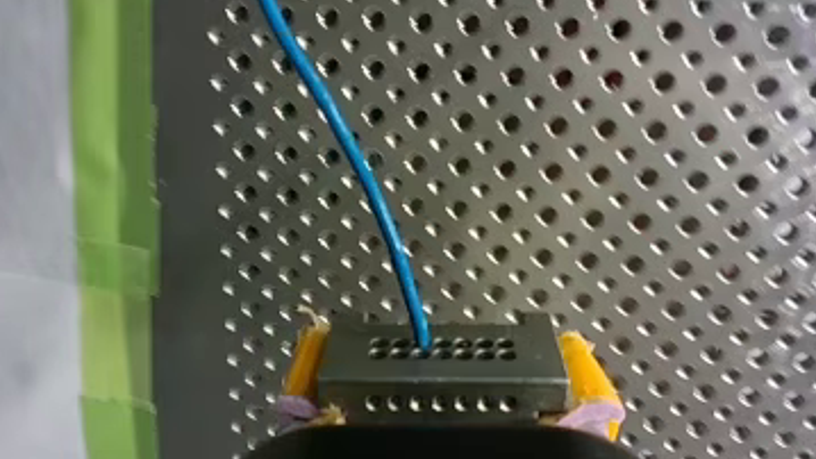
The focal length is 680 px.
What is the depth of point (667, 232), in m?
0.298
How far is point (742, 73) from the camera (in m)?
0.274
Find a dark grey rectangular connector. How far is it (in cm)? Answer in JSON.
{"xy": [487, 378], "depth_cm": 11.1}
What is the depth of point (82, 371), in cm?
36.9
